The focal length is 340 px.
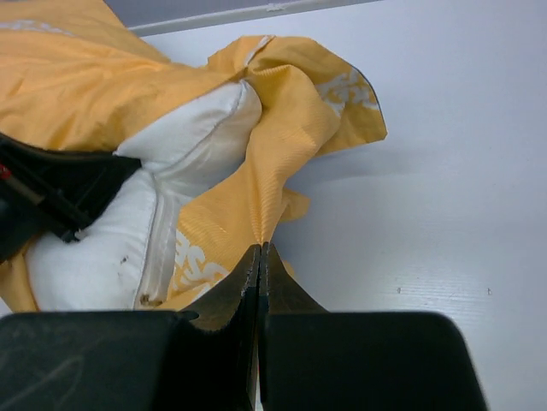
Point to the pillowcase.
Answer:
(283, 128)

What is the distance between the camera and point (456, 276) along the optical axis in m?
0.36

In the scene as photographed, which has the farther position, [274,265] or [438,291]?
[438,291]

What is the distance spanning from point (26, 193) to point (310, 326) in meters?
0.30

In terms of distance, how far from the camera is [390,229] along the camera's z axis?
40.1cm

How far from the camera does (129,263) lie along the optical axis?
28.9cm

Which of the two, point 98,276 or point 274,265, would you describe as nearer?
point 274,265

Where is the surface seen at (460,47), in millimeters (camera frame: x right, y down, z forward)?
(263, -225, 478)

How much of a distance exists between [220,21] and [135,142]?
422 mm

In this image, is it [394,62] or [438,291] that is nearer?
[438,291]

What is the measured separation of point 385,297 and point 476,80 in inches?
12.41

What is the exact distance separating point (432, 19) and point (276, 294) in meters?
0.57

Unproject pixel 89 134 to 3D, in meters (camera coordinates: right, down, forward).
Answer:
(-0.175, -0.069, 0.322)

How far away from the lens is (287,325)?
0.114ft

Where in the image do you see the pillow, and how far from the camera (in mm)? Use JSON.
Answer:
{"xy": [102, 257], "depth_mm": 290}

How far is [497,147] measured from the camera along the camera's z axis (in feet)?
1.34

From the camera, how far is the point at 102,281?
0.28 meters

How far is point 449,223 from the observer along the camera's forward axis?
388 mm

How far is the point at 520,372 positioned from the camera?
0.32 meters
